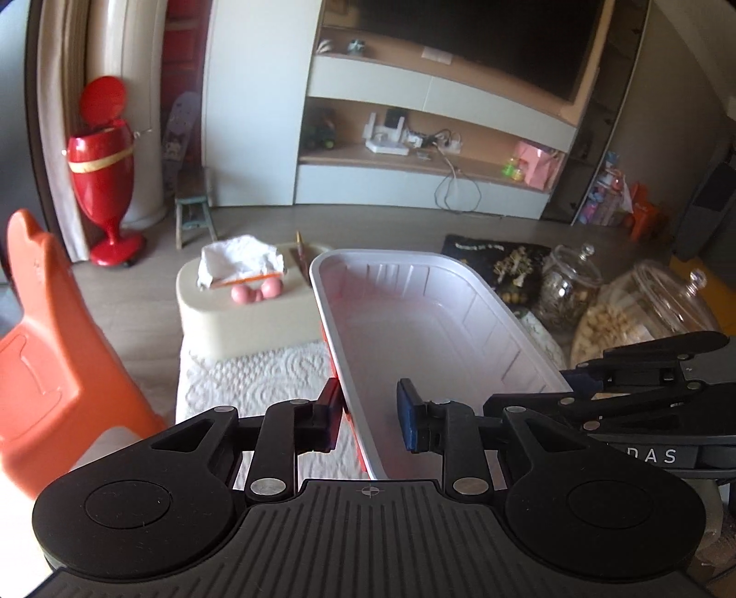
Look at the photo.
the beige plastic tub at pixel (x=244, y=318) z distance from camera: 41 centimeters
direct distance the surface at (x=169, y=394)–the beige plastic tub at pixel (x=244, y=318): 59 centimeters
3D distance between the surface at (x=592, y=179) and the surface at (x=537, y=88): 95 centimeters
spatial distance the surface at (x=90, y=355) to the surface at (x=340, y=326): 52 centimeters
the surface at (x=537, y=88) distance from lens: 162 centimeters
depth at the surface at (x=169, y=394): 79 centimeters
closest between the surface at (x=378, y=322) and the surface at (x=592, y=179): the surface at (x=378, y=322)
